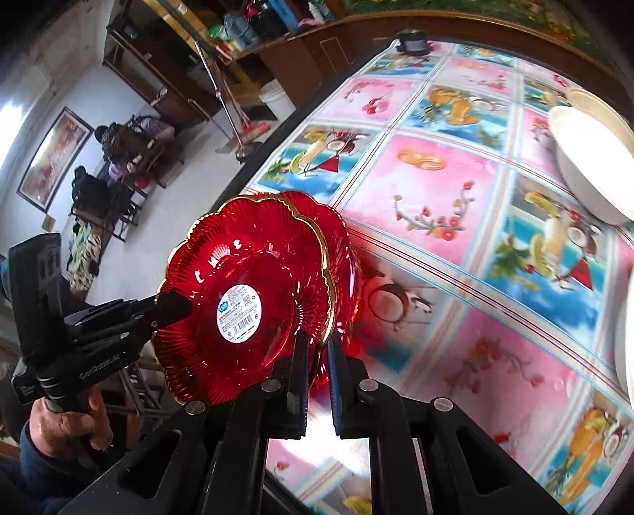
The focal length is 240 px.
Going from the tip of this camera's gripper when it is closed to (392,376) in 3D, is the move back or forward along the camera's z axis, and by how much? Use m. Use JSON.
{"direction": "forward", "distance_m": 0.030}

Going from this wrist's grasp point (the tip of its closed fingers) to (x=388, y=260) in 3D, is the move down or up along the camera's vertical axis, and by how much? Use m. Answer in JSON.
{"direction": "up", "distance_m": 0.047}

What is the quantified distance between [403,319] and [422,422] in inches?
4.56

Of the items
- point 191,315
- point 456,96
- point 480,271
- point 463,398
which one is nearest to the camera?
point 463,398

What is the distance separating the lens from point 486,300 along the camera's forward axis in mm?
148

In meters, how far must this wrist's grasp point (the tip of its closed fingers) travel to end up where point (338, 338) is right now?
0.022

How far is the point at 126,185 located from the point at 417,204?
3.758 meters

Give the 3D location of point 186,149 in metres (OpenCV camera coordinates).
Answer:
(-1.746, -1.712, 2.715)

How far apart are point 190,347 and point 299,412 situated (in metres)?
0.150

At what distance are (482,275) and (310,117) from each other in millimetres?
331

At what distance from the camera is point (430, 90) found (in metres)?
0.249

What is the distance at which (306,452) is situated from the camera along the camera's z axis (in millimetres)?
157

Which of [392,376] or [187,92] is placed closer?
[392,376]

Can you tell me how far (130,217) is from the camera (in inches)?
102.15

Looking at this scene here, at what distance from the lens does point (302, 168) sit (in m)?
0.284

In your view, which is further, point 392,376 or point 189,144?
point 189,144

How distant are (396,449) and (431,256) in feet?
0.532

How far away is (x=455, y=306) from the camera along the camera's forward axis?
0.518 ft

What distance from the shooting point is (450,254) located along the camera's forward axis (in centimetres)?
17.3

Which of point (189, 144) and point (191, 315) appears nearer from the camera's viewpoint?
point (191, 315)

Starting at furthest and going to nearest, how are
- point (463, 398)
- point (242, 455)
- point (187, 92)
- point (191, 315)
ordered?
point (187, 92) → point (191, 315) → point (463, 398) → point (242, 455)

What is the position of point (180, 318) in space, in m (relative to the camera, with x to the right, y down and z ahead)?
(-0.109, 0.037, 0.176)

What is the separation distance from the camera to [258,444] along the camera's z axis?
0.052 meters

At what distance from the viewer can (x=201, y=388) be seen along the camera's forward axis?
0.160 m

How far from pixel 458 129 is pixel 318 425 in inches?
13.04

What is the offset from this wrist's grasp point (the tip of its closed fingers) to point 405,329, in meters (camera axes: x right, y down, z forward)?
(0.067, 0.005, 0.040)

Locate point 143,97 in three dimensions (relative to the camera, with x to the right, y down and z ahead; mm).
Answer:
(-3163, -3287, 2771)
